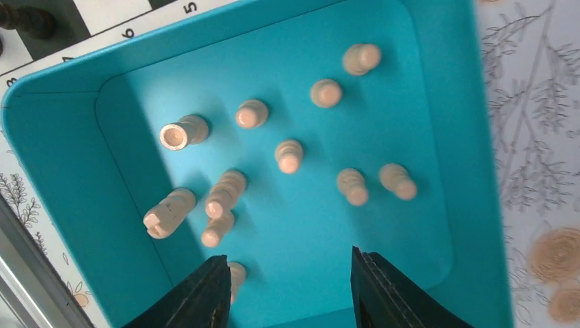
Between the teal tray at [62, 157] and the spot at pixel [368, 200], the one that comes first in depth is the teal tray at [62, 157].
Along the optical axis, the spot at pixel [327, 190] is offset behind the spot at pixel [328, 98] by 4.0 cm.
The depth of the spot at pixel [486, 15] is 15.3 cm.
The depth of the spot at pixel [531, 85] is 16.2 cm.
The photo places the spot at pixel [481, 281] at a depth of 15.3 cm.
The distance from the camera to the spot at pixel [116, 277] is 14.9 cm.
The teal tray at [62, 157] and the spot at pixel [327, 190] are 13.7 cm apart.
